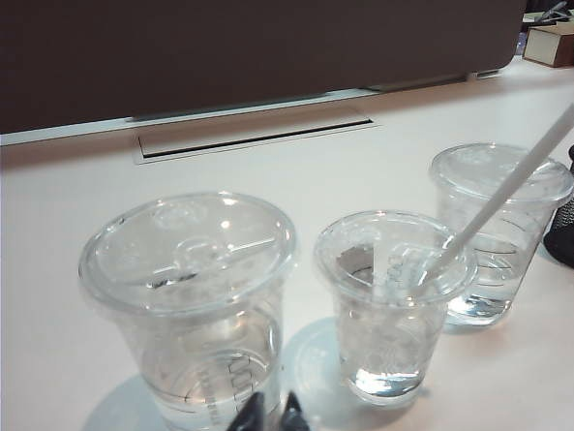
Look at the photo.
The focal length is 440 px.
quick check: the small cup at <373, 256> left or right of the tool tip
Right
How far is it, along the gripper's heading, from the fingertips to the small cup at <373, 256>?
About 6.2 in
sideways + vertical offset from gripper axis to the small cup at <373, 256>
1.6 in right / 2.3 in down
